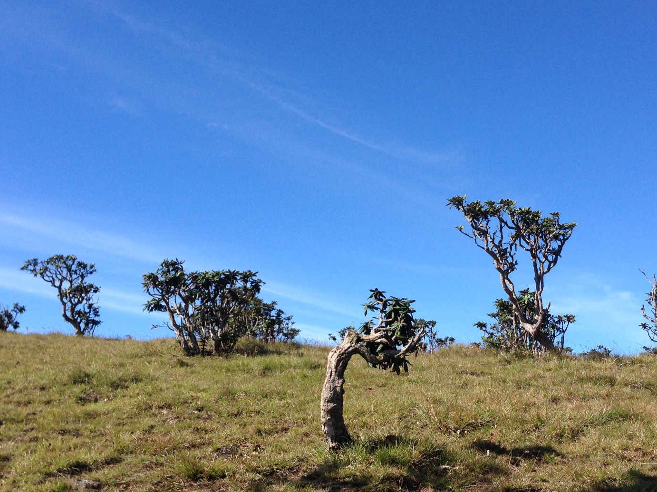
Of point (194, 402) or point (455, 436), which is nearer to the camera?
point (455, 436)

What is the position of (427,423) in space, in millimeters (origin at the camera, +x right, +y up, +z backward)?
(2061, -3697, -11647)

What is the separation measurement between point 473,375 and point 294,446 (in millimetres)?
7180

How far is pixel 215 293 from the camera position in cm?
2119

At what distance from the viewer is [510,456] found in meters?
10.0

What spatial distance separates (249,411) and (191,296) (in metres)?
8.46

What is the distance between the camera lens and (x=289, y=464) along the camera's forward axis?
33.5 feet

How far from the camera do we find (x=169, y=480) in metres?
10.1

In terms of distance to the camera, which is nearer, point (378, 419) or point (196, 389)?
point (378, 419)

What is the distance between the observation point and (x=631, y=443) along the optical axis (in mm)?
10198

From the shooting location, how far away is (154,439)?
39.5 ft

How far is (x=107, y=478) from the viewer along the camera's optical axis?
34.0 feet

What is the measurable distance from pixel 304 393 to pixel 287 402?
80 centimetres

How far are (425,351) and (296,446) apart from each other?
39.4 feet

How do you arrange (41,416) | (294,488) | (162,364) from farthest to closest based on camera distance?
(162,364), (41,416), (294,488)

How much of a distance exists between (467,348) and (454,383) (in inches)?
258

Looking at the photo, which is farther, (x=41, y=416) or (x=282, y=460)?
(x=41, y=416)

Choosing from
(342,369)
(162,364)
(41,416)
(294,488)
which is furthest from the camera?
(162,364)

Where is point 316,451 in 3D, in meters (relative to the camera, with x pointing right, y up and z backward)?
(-0.20, -3.81, -10.56)

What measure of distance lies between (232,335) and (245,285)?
218 centimetres

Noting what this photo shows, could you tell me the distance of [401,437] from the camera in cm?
1061

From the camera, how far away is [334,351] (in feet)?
37.0

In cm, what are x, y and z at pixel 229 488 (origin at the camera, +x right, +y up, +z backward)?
(-159, -401, -953)
